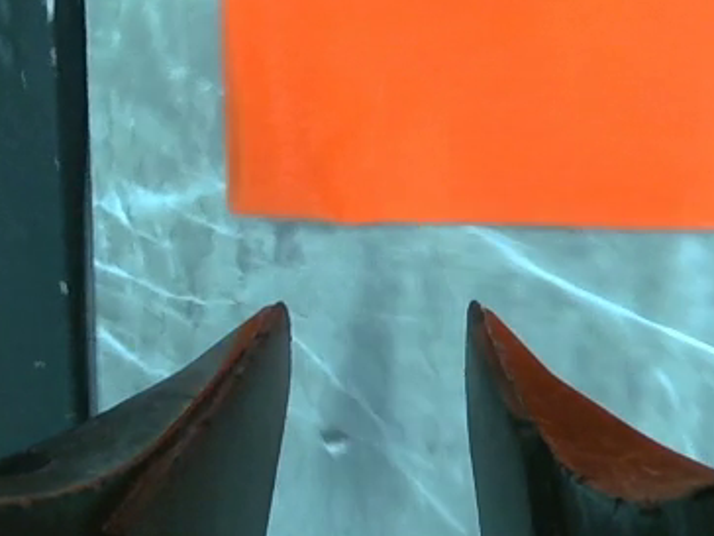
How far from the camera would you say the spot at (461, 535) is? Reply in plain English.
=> The camera sees the spot at (461, 535) at a depth of 0.26 meters.
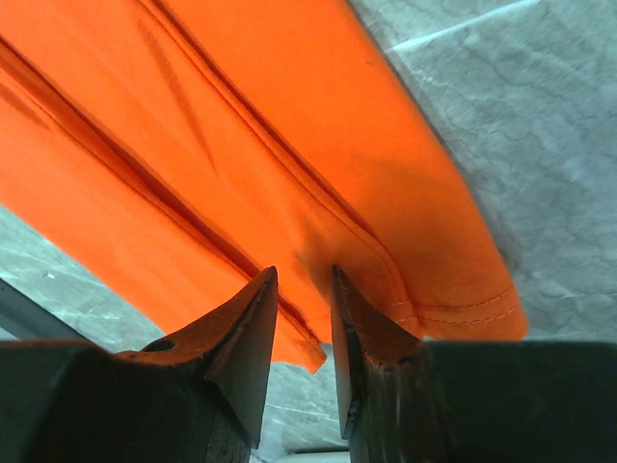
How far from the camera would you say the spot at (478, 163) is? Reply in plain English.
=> The camera sees the spot at (478, 163) at a depth of 0.11 meters.
